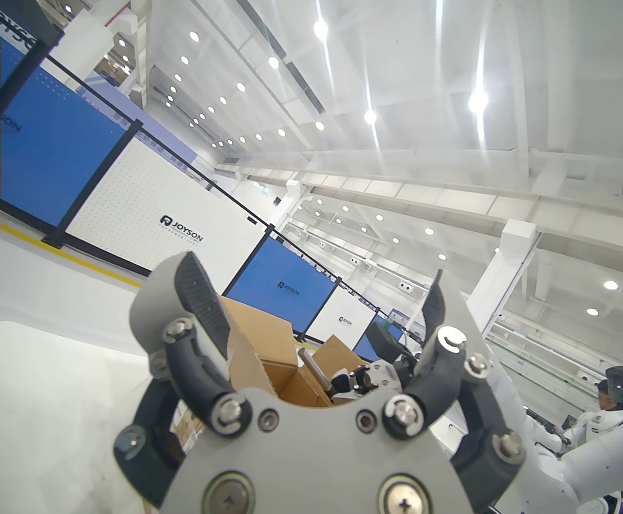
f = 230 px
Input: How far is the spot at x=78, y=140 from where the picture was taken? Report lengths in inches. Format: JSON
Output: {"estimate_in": 62.5}
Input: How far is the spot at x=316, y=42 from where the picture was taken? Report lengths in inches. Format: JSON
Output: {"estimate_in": 274.7}
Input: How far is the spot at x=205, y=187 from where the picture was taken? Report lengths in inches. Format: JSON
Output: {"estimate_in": 89.0}
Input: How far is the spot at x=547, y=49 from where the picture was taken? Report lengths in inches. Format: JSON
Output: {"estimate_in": 167.3}
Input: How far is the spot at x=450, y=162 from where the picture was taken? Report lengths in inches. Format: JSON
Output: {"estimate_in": 318.4}
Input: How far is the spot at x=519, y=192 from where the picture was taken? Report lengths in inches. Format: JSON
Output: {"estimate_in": 276.8}
